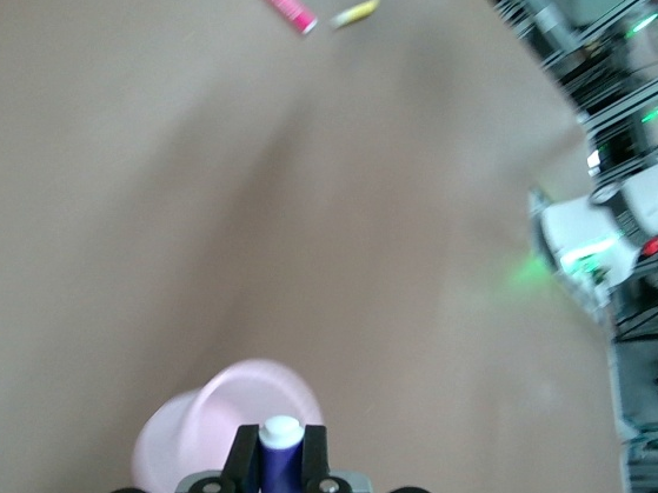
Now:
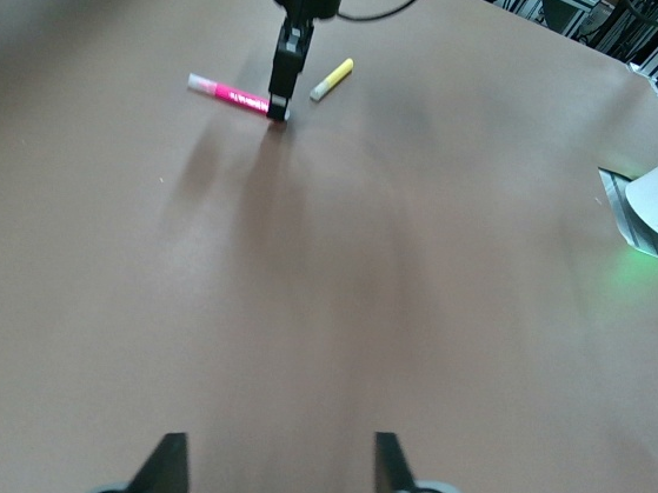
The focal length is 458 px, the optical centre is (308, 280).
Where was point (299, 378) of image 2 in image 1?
[268, 257]
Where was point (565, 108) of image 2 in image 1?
[523, 127]
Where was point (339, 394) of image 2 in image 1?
[296, 281]
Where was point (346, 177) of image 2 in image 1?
[342, 108]
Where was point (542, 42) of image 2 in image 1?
[523, 63]
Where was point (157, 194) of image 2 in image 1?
[178, 53]
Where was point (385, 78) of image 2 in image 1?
[394, 35]
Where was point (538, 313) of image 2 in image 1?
[455, 276]
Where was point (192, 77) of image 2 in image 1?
out of view
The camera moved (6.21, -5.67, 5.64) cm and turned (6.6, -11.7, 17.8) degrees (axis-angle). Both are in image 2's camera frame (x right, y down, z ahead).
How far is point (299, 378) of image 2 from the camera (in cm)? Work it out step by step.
Match in image 1: (268, 257)
Lens distortion: small
Without the rotation = (268, 257) rotated by (-6.6, 11.7, -17.8) degrees = (364, 308)
Parallax in y = 308 − 378 = -70 px
Pixels from centre = 308 − 280 = 28 px
Depth = (focal length × move down − pixels from centre × move ahead) / parallax = (458 × (-5.67) − 28 × 5.64) / (-70) = (-2596.86 − 157.92) / (-70) = -2754.78 / (-70) = 39.4 cm
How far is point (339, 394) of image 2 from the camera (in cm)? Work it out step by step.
Match in image 1: (296, 281)
Lens distortion: small
Without the rotation = (296, 281) rotated by (-6.6, 11.7, -17.8) degrees = (398, 323)
Parallax in y = 323 − 394 = -71 px
Pixels from centre = 323 − 280 = 43 px
Depth = (focal length × move down − pixels from centre × move ahead) / parallax = (458 × (-5.67) − 43 × 5.64) / (-71) = (-2596.86 − 242.52) / (-71) = -2839.38 / (-71) = 40.0 cm
